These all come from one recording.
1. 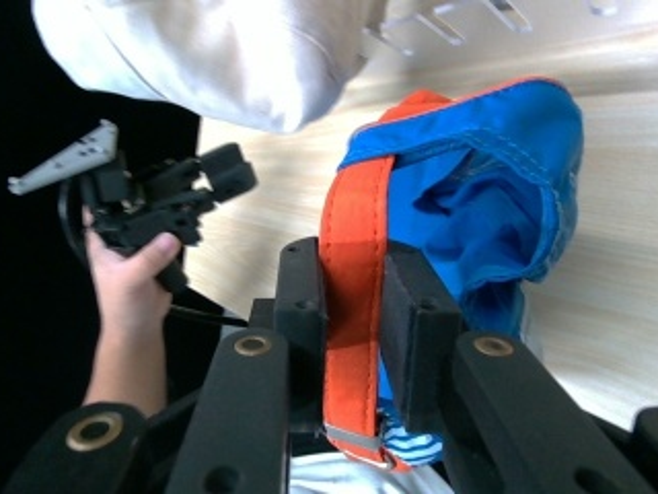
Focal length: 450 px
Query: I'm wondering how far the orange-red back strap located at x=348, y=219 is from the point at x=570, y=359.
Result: 195 mm
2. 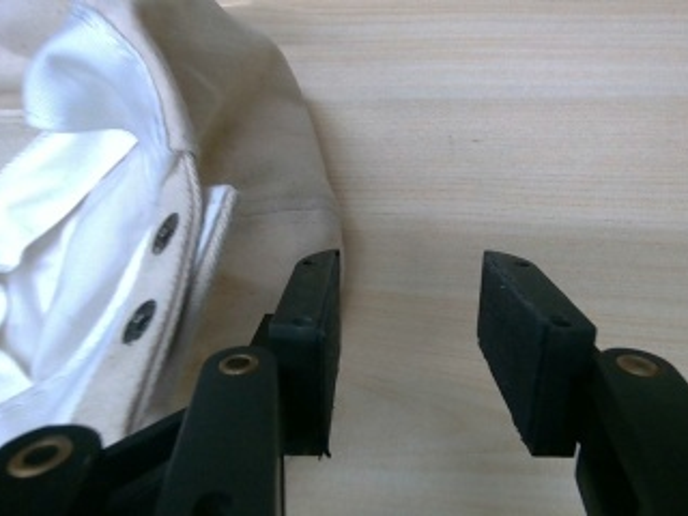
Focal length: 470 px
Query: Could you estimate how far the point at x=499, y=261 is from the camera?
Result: 95 mm
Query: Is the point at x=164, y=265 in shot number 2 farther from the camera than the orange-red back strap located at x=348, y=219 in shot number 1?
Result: nope
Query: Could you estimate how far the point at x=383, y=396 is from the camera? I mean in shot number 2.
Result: 180 mm
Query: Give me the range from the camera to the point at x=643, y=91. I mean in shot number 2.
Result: 168 mm
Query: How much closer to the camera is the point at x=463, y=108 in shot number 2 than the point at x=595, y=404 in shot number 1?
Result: 47 mm
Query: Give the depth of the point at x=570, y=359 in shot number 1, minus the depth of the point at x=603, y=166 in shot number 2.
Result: 74 mm
